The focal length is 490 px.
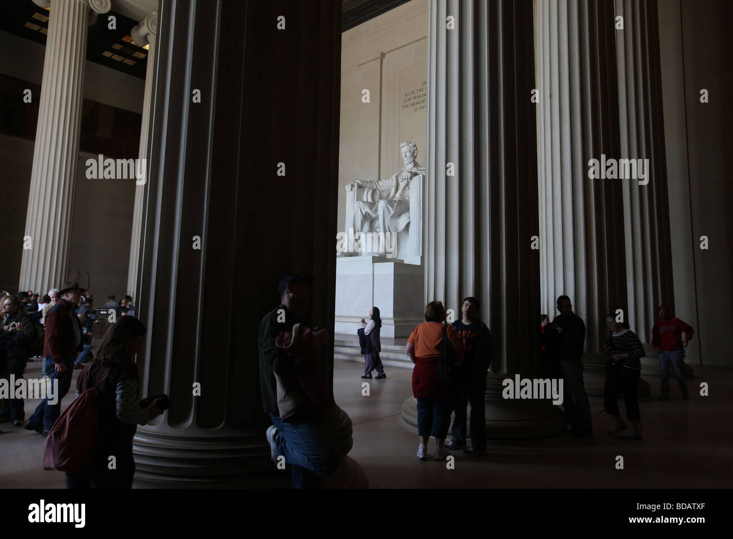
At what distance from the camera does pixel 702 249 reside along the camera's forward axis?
39.9ft

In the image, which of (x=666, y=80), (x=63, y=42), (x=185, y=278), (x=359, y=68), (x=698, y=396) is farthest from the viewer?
(x=359, y=68)

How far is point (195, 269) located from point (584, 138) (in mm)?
7403

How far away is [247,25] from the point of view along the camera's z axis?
310cm

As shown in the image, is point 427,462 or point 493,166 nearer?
point 427,462

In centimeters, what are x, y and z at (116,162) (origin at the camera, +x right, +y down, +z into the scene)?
(-1094, -471, 2134)

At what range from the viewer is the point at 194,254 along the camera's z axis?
295 cm

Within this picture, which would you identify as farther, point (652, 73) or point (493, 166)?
point (652, 73)

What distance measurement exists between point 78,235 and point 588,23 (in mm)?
23299

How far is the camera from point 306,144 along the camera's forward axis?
3348 millimetres

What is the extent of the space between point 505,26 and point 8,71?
24248 mm

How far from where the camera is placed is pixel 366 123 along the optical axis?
23.3 metres

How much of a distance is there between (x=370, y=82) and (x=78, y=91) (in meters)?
12.4

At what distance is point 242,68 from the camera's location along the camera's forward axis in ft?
10.2

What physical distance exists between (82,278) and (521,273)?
927 inches

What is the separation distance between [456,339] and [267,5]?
9.43ft

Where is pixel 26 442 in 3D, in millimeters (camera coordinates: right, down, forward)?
(-3324, 1696, 4762)

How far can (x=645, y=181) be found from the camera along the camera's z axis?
9977 millimetres

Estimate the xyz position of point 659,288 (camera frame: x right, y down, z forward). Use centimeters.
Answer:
(580, 37, 964)

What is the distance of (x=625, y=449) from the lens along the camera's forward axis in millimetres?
4707

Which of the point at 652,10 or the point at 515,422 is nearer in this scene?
the point at 515,422

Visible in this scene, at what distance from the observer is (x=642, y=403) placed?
710 cm

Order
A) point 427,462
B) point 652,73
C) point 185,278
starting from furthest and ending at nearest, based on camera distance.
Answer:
point 652,73 > point 427,462 > point 185,278
